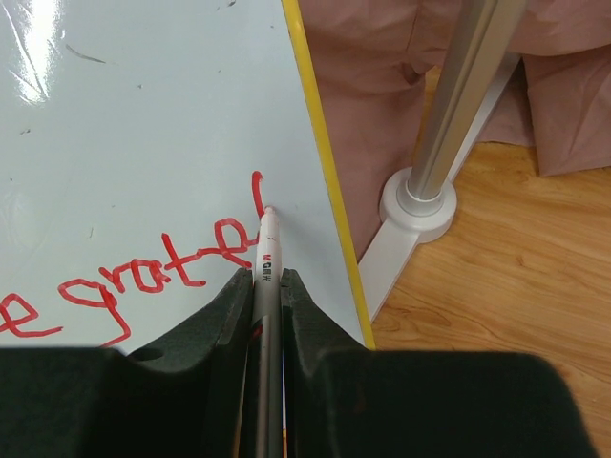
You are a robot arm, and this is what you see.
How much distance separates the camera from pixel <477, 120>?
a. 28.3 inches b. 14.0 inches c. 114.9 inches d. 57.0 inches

b.

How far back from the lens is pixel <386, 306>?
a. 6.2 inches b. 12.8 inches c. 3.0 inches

b.

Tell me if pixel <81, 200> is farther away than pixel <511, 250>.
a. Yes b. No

b.

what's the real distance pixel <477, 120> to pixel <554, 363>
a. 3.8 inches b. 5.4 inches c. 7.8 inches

c.

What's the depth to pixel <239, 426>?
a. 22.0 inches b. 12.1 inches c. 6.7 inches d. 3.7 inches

d.

